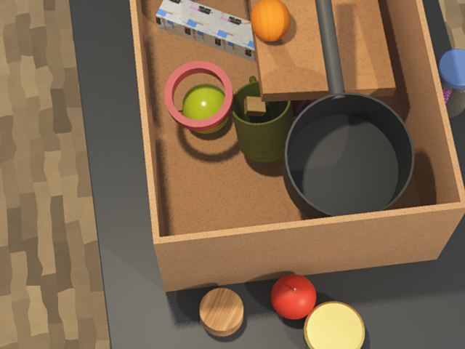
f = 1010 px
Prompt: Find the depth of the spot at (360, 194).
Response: 141 cm

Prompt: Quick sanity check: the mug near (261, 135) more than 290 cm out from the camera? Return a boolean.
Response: false

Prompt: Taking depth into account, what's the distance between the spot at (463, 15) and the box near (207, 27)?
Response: 105 cm

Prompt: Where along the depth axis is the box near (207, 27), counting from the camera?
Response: 159 cm

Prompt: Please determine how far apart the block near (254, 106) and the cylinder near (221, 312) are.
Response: 30 cm

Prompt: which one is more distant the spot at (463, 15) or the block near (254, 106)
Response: the spot at (463, 15)

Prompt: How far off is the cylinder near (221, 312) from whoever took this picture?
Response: 142 cm

